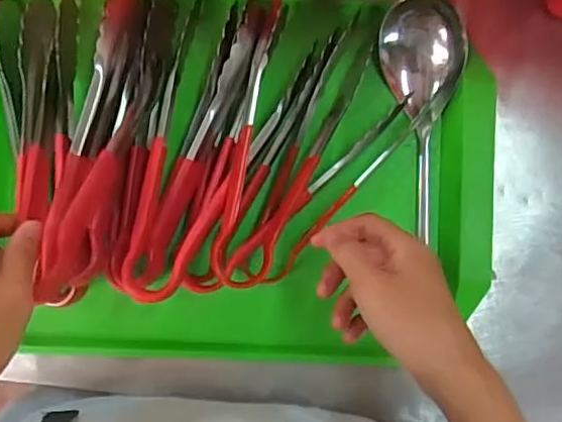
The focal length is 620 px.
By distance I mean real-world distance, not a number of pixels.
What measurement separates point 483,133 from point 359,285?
0.609ft

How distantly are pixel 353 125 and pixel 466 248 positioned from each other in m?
0.136

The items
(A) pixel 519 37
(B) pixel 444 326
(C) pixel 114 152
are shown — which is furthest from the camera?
(A) pixel 519 37

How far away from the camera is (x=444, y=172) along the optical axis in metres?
0.500

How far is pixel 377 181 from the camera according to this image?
0.523 meters

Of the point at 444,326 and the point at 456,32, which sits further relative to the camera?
the point at 456,32

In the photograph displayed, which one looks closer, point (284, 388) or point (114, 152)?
point (114, 152)

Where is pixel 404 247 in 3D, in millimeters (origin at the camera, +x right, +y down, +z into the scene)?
(79, 24, 396)

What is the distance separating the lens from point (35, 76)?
1.627 feet

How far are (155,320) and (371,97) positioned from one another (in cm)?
25.4

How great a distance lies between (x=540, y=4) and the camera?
0.530m

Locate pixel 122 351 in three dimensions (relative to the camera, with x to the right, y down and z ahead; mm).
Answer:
(-129, 115, 519)

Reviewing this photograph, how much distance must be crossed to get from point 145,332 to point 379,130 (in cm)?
25.0

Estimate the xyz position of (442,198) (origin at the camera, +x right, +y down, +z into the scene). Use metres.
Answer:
(0.131, -0.010, 0.500)

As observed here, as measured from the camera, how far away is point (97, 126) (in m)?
0.457

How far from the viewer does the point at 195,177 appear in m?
0.486

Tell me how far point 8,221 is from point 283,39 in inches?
10.08

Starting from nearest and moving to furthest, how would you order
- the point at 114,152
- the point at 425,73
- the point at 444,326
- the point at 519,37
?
the point at 444,326 → the point at 114,152 → the point at 425,73 → the point at 519,37

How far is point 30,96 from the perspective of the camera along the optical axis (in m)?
0.494

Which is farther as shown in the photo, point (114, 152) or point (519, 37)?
point (519, 37)

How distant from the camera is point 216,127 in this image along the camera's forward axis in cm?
47.9

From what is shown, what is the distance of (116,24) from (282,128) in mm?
143

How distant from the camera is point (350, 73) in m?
0.511
